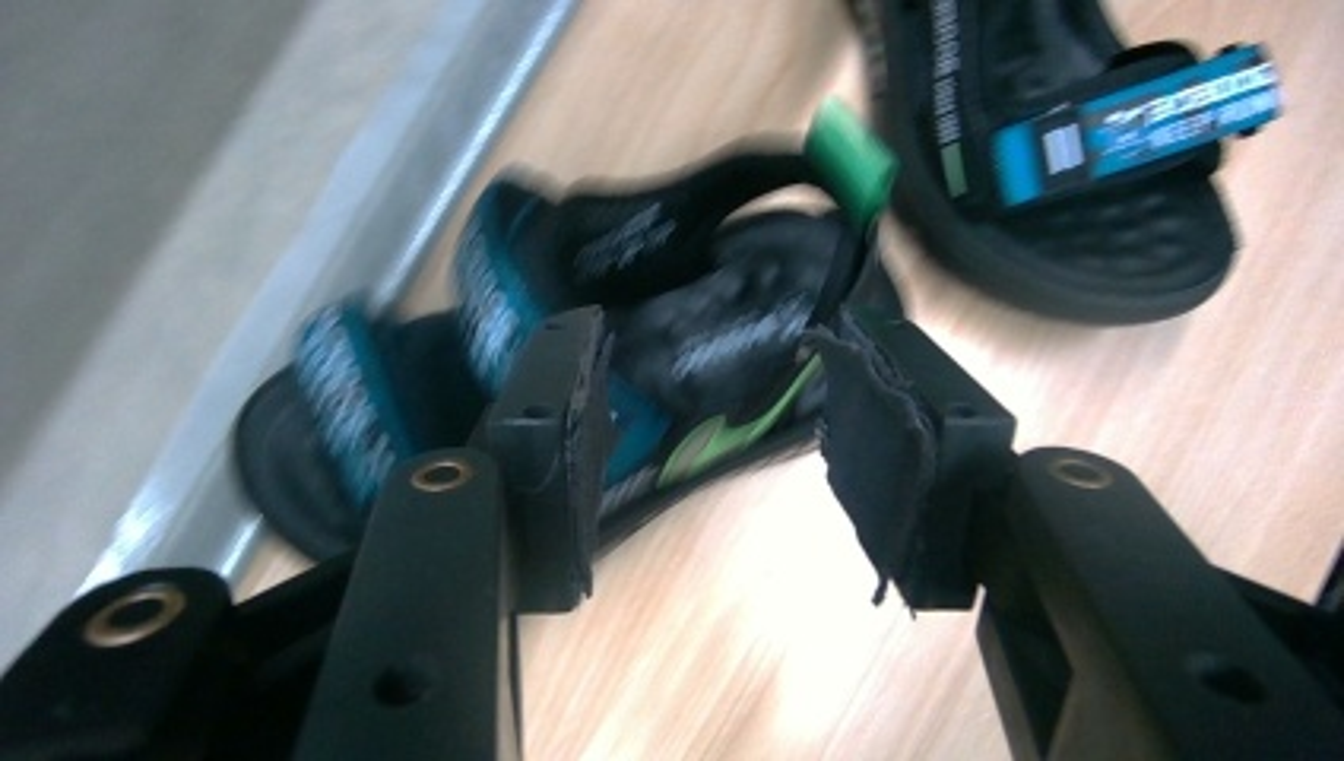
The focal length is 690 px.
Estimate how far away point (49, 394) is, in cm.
21.7
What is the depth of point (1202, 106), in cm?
16.3
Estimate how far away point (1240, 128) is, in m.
0.164
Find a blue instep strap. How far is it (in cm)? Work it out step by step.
Location: (1088, 141)
Opposite edges: (1123, 89), (1148, 164)
Apparent size = √((1148 - 1123)² + (164 - 89)²) = 79 px
True size ≈ 1.9 cm
Distance = focal length × true size / apparent size = 690 × 1.9 / 79 = 16.6 cm
